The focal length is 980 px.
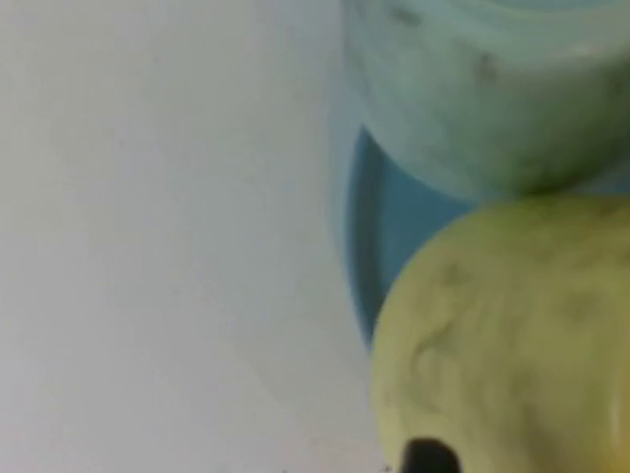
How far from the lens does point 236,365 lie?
281mm

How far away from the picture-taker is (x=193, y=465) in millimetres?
279

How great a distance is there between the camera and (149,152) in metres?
0.297

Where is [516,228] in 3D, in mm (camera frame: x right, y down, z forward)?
(35, -1, 169)

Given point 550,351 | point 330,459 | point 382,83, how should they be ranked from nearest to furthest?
point 550,351, point 382,83, point 330,459

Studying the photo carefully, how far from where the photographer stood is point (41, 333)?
0.292 meters

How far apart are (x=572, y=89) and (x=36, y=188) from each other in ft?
0.630

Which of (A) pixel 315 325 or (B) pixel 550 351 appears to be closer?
(B) pixel 550 351

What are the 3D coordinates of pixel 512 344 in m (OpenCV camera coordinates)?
(0.030, 0.016, 0.147)

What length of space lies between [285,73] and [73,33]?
67mm

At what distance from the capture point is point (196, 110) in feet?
0.972

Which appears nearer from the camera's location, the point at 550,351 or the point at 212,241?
the point at 550,351

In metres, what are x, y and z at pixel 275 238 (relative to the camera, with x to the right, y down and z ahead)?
(-0.012, 0.000, 0.286)

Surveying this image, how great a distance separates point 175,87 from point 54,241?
5.8 centimetres

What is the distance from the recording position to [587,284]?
138 millimetres

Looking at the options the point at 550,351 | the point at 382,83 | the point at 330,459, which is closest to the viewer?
the point at 550,351

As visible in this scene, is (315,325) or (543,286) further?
(315,325)

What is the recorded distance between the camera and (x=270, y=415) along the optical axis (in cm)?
27.8

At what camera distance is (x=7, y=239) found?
0.981 feet

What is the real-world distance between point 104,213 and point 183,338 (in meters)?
0.045

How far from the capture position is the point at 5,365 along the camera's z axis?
293mm

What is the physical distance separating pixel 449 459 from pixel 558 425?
32mm

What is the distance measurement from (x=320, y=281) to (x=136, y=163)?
6.6cm
